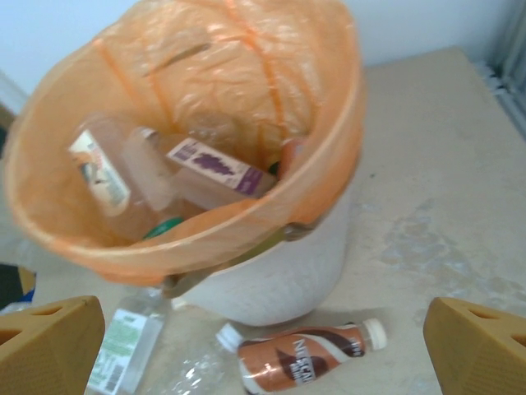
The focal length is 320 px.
**Give the straight-line distance between the round cream-white bin seen at column 276, row 287 and the tool tip.
(A) 39.2 cm (B) 18.1 cm**
B

**Give the straight-line distance between the brown-labelled white-capped plastic bottle seen at column 289, row 360 and the tool tip.
(A) 13.5 cm (B) 28.2 cm**
B

**Give the straight-line distance between the orange bag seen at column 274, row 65 and the tool tip.
(A) 29.2 cm (B) 19.0 cm**
A

